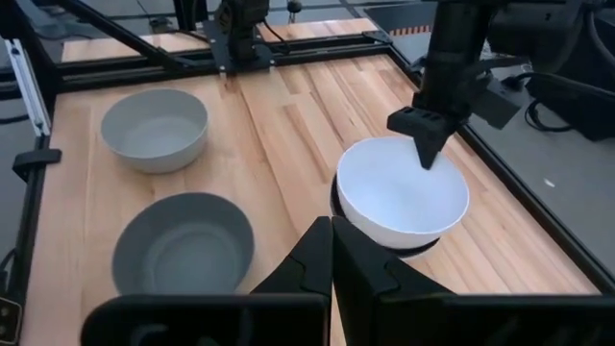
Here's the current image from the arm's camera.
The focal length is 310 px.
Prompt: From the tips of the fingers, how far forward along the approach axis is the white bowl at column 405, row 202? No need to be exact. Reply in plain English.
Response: The white bowl at column 405, row 202: 0.31 m.

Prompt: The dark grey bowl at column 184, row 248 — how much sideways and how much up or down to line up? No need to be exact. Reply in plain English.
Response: 0.17 m to the left and 0.18 m down should do it.

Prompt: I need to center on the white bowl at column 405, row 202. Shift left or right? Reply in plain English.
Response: Right, I think.

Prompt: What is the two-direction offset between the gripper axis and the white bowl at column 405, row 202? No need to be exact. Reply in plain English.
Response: To line the gripper up with the white bowl at column 405, row 202 in its own frame, it should move 0.13 m to the right and 0.14 m down.

